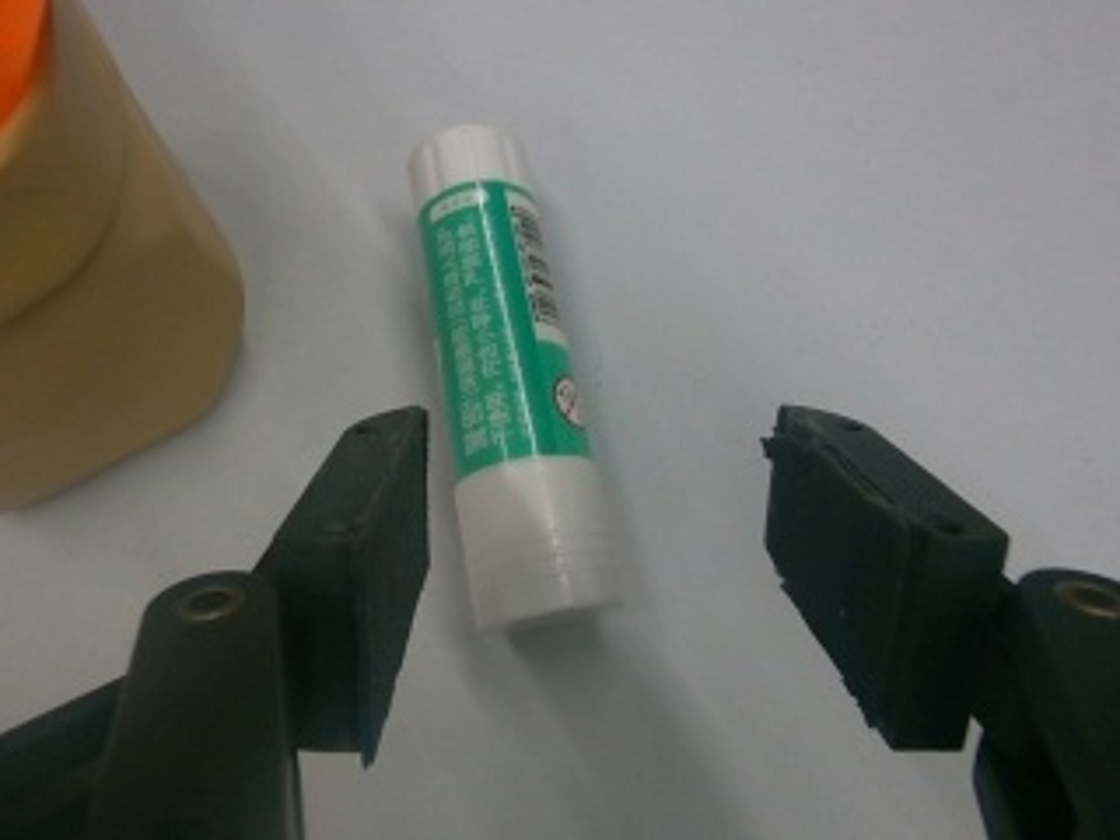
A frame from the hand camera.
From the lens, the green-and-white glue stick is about 0.13 m away.
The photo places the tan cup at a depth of 0.10 m.
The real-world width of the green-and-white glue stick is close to 0.02 m.
